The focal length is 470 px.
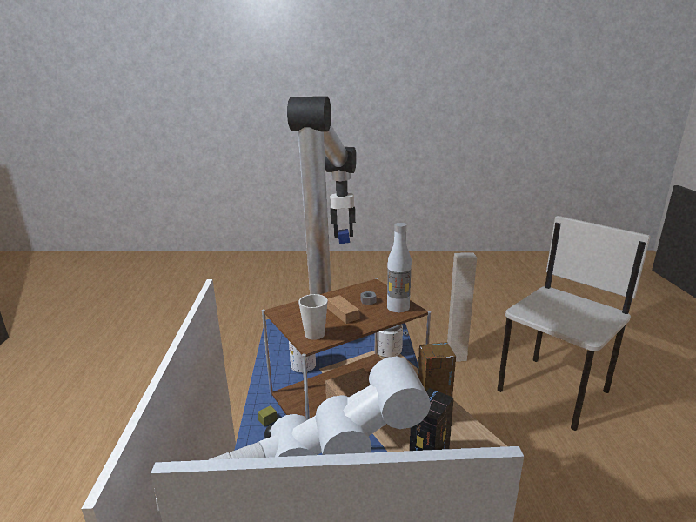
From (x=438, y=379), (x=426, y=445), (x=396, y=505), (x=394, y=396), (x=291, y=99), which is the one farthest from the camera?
(x=291, y=99)

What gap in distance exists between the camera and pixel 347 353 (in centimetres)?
153.8

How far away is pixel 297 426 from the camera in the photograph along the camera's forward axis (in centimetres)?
103.1

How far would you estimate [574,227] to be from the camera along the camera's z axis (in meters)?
2.294

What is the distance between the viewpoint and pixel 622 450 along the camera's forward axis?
2048 mm

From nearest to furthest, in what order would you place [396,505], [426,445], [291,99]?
[396,505]
[426,445]
[291,99]

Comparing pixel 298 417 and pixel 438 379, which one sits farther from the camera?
pixel 438 379

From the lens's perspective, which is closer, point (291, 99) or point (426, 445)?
point (426, 445)

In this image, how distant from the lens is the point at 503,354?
233.4 centimetres

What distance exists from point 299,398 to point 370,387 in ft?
1.424

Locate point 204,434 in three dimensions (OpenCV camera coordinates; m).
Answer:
(-0.465, 0.561, 1.521)

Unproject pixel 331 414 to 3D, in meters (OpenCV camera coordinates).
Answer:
(-0.032, 0.305, 0.934)

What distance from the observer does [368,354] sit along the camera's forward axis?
1531 mm

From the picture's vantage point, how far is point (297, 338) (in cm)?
111.5

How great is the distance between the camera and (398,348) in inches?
59.22

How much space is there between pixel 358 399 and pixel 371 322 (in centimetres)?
27.6

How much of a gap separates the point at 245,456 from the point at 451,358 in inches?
20.90

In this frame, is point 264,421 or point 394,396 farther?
point 264,421

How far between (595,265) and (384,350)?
1351mm

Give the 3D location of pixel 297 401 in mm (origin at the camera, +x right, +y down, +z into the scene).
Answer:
(-142, 392, 1313)

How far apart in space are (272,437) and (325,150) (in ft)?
2.901

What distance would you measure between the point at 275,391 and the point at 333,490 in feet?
2.259

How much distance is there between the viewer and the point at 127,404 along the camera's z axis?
2.378 m
